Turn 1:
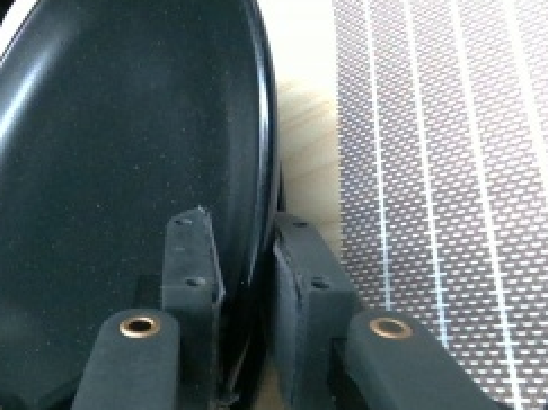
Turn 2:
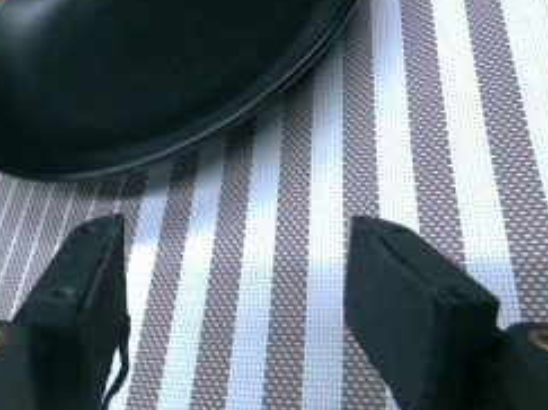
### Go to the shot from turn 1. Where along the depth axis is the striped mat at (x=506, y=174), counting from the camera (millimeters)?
Approx. 127 millimeters.

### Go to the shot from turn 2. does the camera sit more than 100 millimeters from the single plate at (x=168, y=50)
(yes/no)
Yes.

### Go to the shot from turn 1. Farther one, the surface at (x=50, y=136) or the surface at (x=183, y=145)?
The surface at (x=50, y=136).

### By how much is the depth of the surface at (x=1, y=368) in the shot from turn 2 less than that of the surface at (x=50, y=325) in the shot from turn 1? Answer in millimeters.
125 millimeters.

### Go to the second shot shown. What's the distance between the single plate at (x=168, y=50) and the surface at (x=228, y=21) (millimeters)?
Approx. 32 millimeters.

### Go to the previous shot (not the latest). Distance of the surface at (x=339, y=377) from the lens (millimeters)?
Approx. 72 millimeters.

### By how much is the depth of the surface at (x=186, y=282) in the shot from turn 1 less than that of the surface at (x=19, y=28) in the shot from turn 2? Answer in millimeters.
190 millimeters.

